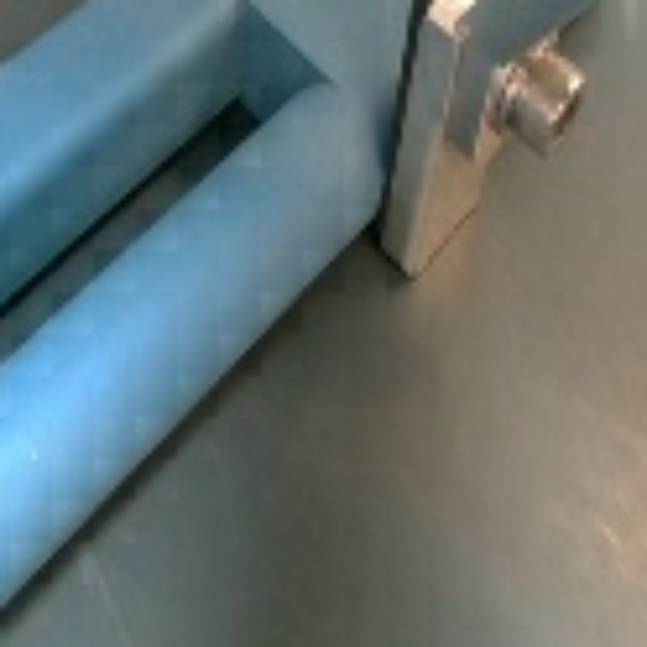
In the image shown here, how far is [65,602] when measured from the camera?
111mm

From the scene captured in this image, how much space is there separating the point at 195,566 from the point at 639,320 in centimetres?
7.8

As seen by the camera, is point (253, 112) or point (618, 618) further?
point (253, 112)

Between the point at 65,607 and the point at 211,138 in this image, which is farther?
the point at 211,138

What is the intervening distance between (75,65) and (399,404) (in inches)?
2.64

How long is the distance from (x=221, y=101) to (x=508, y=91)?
0.056 metres

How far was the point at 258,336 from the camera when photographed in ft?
0.412

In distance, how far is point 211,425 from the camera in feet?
0.407

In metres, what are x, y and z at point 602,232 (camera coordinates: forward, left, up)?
(0.146, -0.048, 0.012)

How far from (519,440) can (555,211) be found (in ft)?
0.118

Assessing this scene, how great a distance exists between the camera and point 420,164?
0.126m

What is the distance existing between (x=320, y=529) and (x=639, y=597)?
4.4 cm

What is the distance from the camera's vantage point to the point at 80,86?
0.130 m

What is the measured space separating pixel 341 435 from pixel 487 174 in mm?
48

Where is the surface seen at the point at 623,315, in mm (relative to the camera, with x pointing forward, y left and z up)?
(139, -49, 1)

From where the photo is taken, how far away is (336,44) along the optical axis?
140 mm

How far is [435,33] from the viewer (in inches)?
4.40

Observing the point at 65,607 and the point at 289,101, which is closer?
the point at 65,607

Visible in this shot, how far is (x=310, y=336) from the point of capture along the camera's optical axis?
5.19 inches

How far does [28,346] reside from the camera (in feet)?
0.383

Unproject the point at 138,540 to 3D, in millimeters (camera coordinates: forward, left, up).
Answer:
(116, 26, -23)
